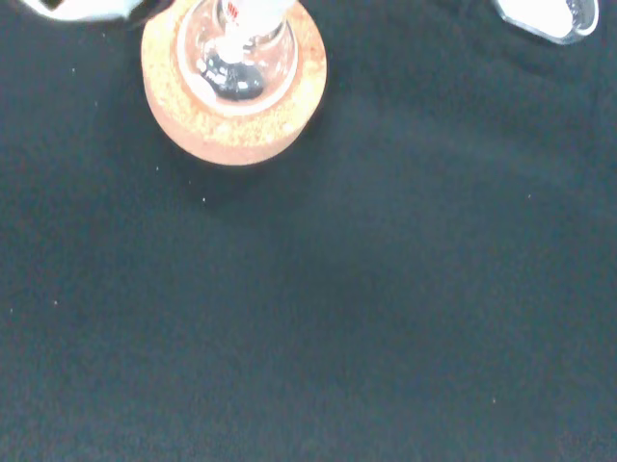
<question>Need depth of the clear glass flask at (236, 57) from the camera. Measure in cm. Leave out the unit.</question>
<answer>23.8</answer>
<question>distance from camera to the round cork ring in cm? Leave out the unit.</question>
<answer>24.8</answer>
